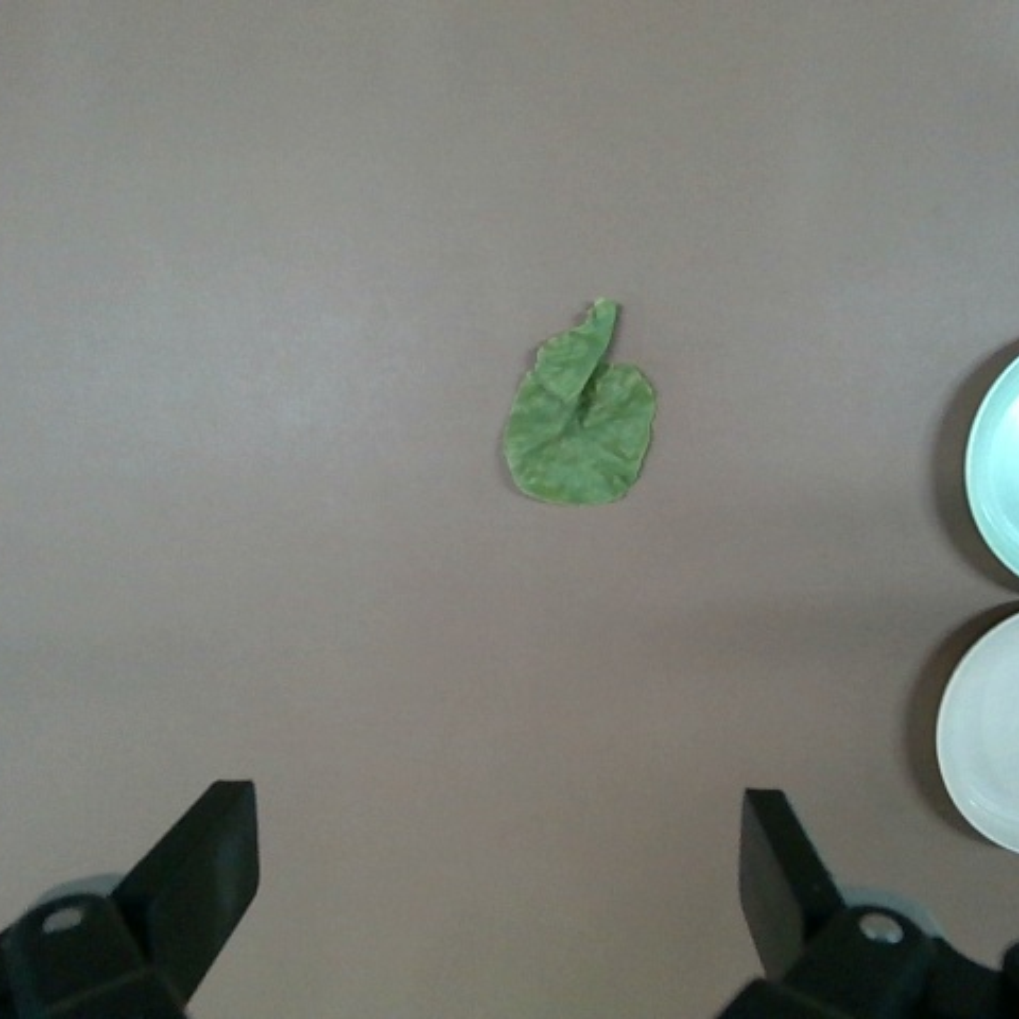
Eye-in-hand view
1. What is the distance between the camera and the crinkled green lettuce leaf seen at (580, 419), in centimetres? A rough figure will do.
The camera is 59 cm from the crinkled green lettuce leaf seen at (580, 419).
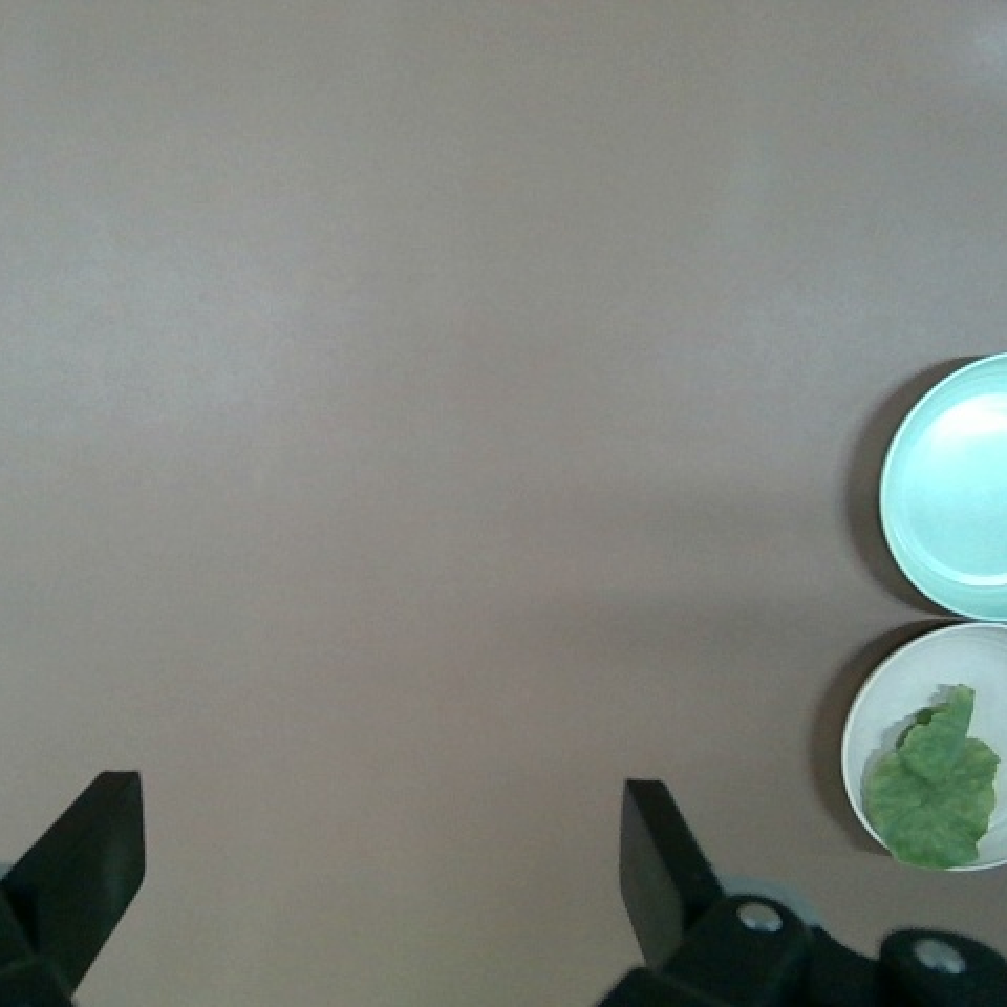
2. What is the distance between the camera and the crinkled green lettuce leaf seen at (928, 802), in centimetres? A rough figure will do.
The camera is 63 cm from the crinkled green lettuce leaf seen at (928, 802).
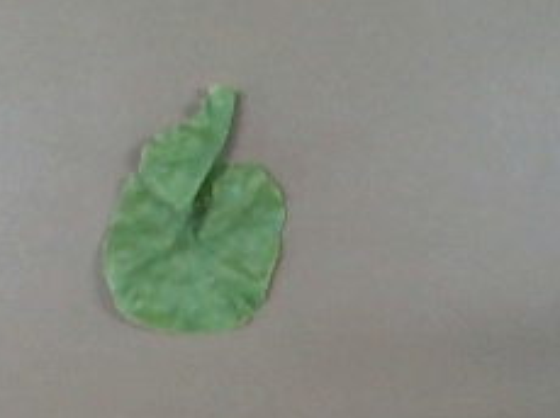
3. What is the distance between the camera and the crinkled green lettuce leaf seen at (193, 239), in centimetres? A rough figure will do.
The camera is 56 cm from the crinkled green lettuce leaf seen at (193, 239).
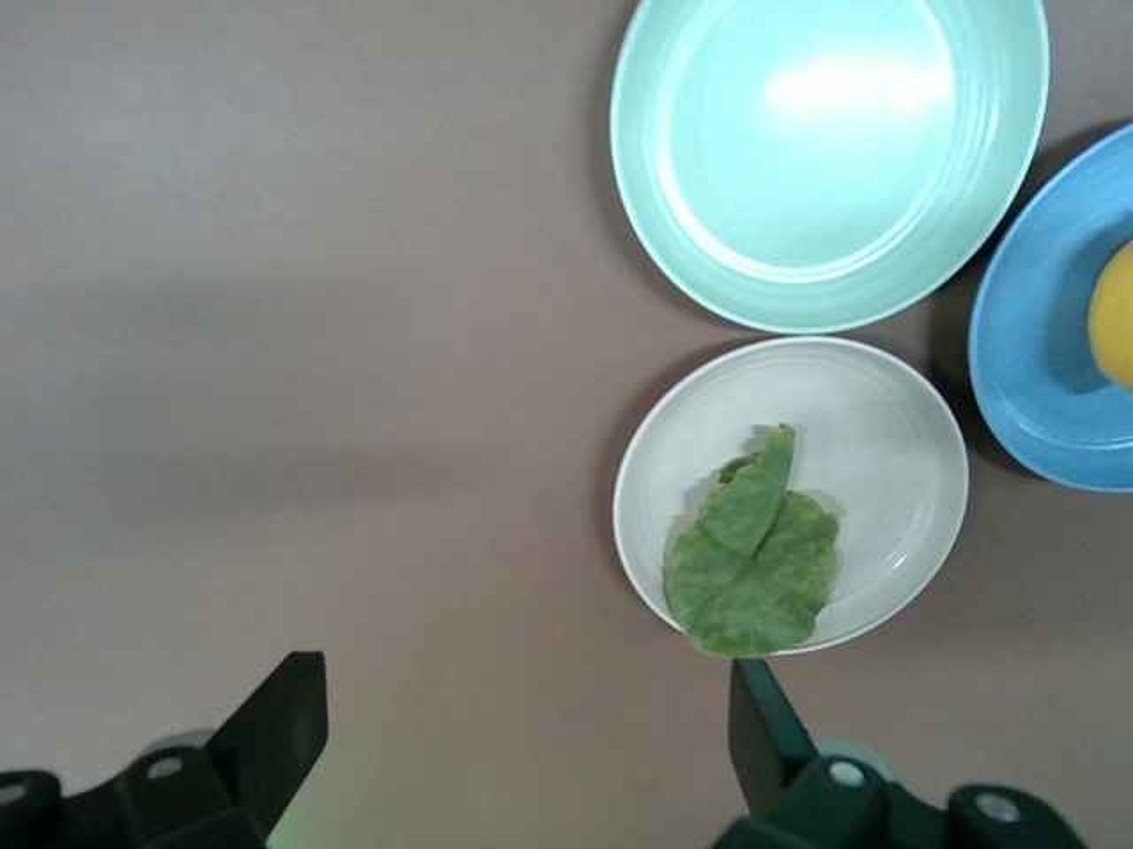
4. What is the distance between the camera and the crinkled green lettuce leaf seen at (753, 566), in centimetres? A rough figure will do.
The camera is 41 cm from the crinkled green lettuce leaf seen at (753, 566).
